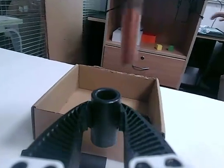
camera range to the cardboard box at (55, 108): 25.7 cm
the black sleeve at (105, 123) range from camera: 12.4 cm
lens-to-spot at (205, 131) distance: 28.5 cm
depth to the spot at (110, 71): 32.3 cm
